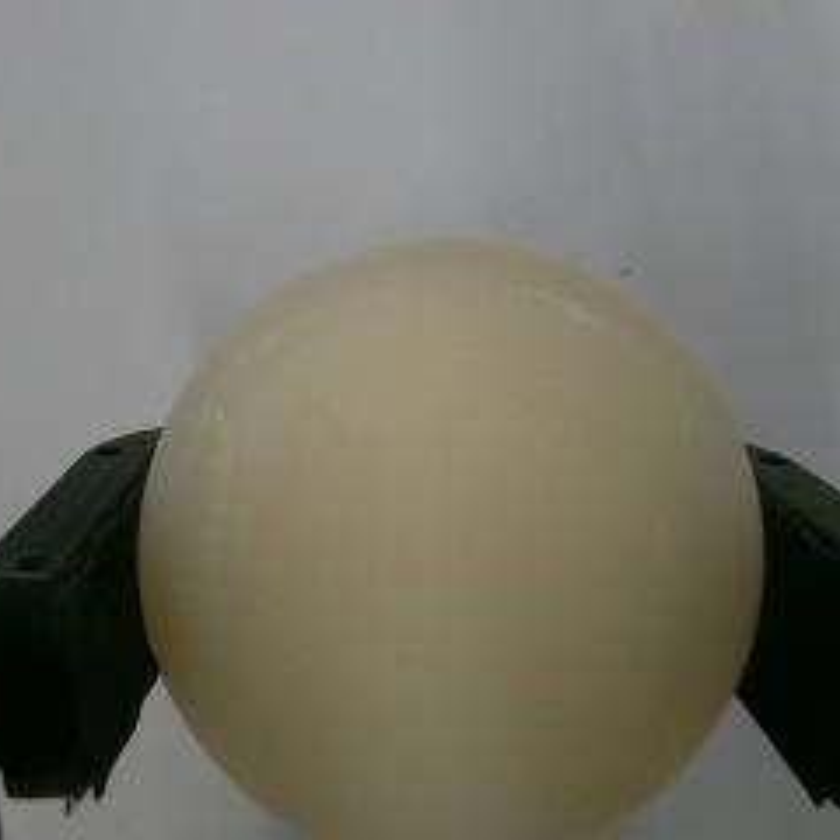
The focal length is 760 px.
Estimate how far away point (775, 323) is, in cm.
12.4
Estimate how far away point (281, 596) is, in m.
0.070
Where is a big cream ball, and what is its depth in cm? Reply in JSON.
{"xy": [449, 551], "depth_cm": 6.8}
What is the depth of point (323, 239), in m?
0.128
